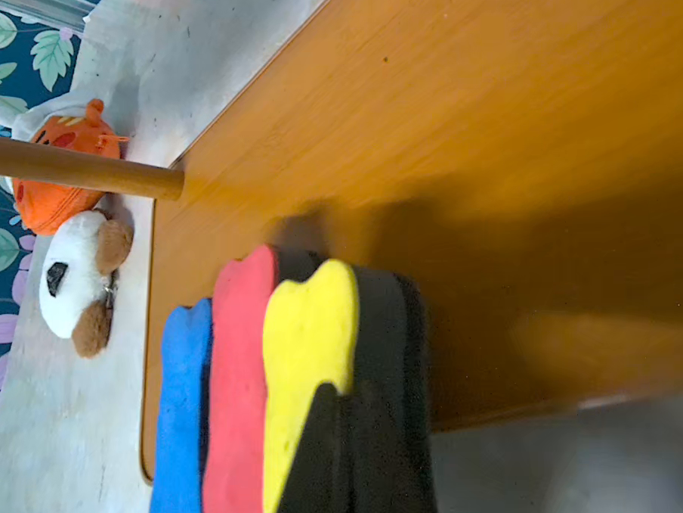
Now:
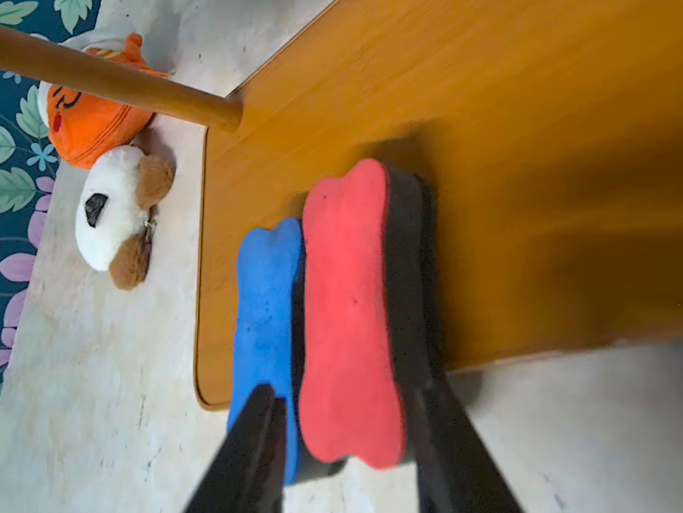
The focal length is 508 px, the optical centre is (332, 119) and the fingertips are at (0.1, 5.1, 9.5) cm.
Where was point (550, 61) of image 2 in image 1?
[418, 147]
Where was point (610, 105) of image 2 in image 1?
[462, 193]
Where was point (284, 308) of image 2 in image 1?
[195, 391]
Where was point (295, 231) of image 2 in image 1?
[206, 313]
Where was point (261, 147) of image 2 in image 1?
[197, 217]
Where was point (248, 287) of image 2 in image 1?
[170, 367]
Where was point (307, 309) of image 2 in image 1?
[212, 393]
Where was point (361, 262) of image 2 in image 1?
[252, 349]
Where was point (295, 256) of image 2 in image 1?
[205, 338]
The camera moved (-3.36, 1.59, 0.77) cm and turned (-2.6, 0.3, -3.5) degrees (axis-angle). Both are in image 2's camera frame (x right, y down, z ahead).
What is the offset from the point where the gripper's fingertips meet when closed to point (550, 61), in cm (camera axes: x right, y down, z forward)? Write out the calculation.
Match in image 1: (418, 147)
Lens distortion: small
With the camera's turn undone = (418, 147) rotated by (2.6, -0.3, 3.5) degrees = (414, 129)
Disparity in x = 414 - 550 = -136 px
Pixels from centre = 414 - 332 = 82 px
Depth = (focal length * move right - pixels from centre * move ahead) / disparity = (508 * (-3.36) - 82 * 0.77) / (-136) = (-1706.88 - 63.14) / (-136) = -1770.02 / (-136) = 13.0 cm
Right of the camera = (x - centre x) * depth / focal length = (550 - 332) * 13.0 / 508 = 5.6 cm
Down from the camera = (y - centre y) * depth / focal length = (61 - 119) * 13.0 / 508 = -1.5 cm
Offset = (right, down, depth) - fingertips = (5.6, -1.5, 13.0) - (0.1, 5.1, 9.5) = (5.5, -6.6, 3.5) cm
Between the fingers? no
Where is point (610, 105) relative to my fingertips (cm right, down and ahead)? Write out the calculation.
Match in image 1: (462, 193)
Lens distortion: small
With the camera's turn undone = (462, 193) rotated by (2.6, -0.3, 3.5) degrees = (454, 177)
Disparity in x = 454 - 610 = -156 px
Pixels from centre = 454 - 332 = 122 px
Depth = (focal length * move right - pixels from centre * move ahead) / disparity = (508 * (-3.36) - 122 * 0.77) / (-156) = (-1706.88 - 93.94) / (-156) = -1800.82 / (-156) = 11.5 cm
Right of the camera = (x - centre x) * depth / focal length = (610 - 332) * 11.5 / 508 = 6.3 cm
Down from the camera = (y - centre y) * depth / focal length = (105 - 119) * 11.5 / 508 = -0.3 cm
Offset = (right, down, depth) - fingertips = (6.3, -0.3, 11.5) - (0.1, 5.1, 9.5) = (6.2, -5.4, 2.0) cm
Between the fingers? no
